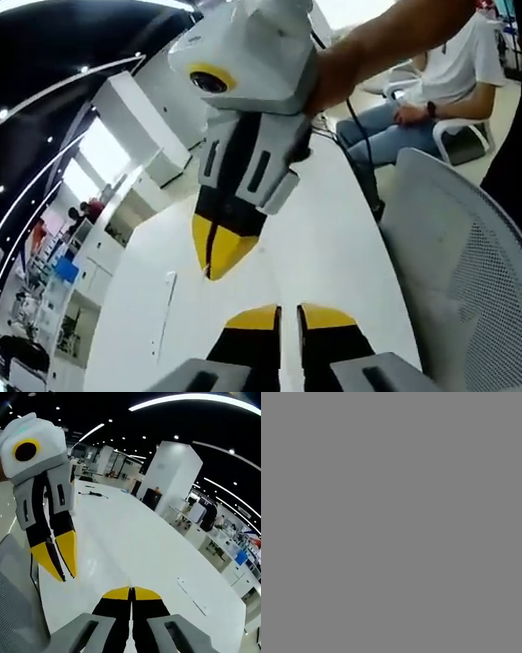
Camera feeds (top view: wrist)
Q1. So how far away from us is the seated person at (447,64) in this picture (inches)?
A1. 20 in

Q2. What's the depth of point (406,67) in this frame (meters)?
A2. 1.27 m

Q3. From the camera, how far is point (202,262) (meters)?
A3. 0.16 m

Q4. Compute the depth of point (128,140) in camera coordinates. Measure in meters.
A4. 3.81 m

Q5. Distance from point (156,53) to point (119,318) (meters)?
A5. 5.06 m

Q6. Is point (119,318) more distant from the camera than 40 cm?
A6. Yes

